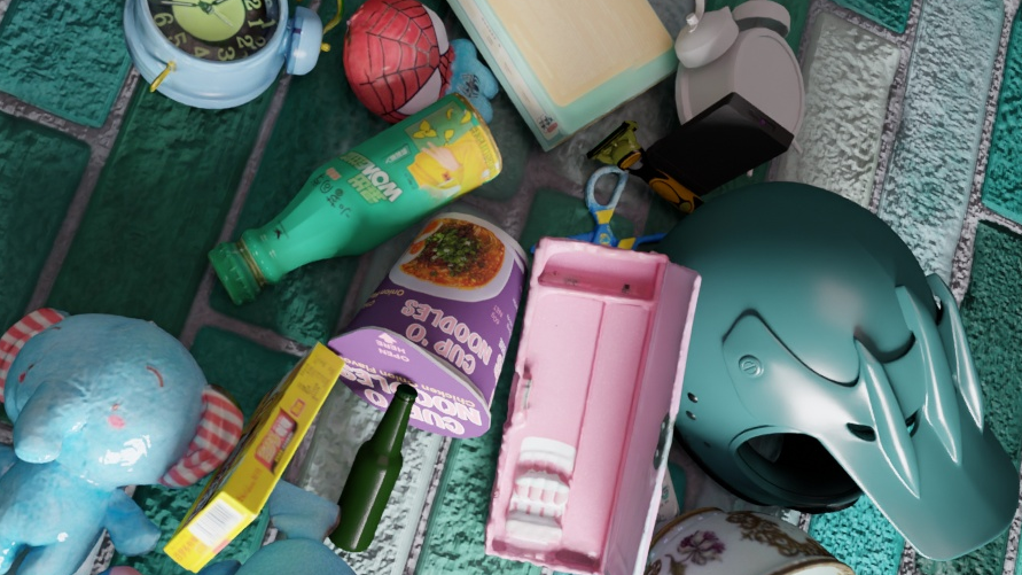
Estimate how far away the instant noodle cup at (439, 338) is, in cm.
72.3
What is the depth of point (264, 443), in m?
0.645
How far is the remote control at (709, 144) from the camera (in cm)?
79.3
